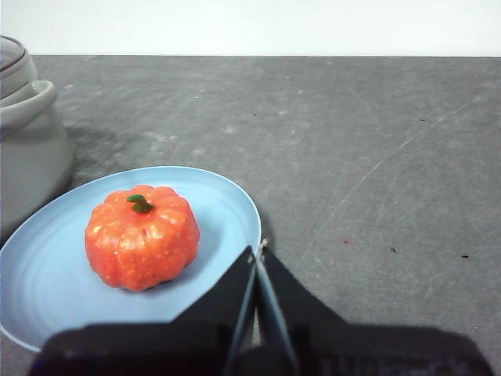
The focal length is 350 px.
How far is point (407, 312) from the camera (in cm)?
24.1
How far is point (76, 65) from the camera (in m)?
0.76
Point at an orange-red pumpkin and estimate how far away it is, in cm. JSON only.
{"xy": [142, 236], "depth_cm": 23.5}
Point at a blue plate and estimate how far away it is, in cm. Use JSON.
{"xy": [47, 266], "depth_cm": 28.5}
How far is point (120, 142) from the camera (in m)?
0.46
